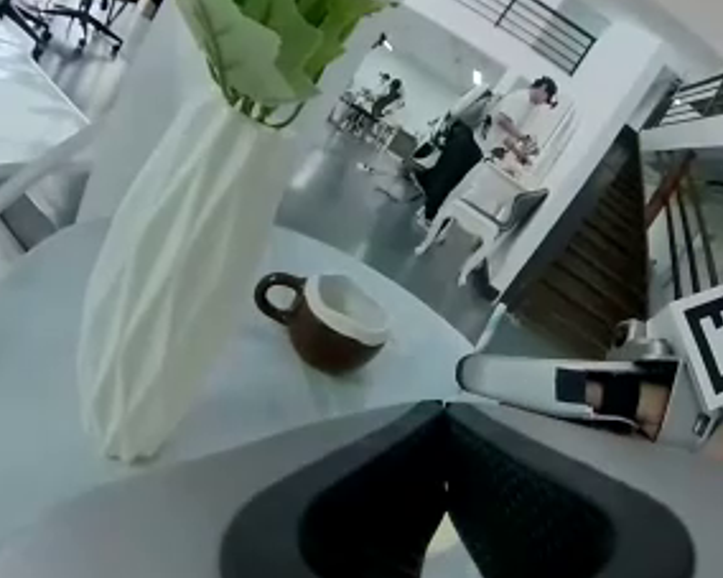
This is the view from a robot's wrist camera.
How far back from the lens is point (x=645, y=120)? roughly 4.45 m
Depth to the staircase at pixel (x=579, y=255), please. roughly 2.82 m
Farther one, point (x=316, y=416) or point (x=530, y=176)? point (x=530, y=176)
